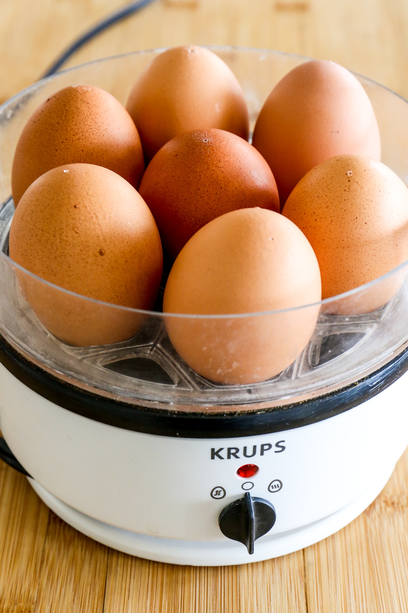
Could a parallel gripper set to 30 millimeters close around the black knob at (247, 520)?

Yes.

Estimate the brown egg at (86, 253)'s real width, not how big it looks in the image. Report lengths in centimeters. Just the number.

4.3

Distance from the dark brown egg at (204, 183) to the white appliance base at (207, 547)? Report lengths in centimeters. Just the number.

12.4

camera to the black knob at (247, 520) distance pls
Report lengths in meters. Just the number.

0.286

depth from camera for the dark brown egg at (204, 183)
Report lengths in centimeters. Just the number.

28.7

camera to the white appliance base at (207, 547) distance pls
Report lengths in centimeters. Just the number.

31.2

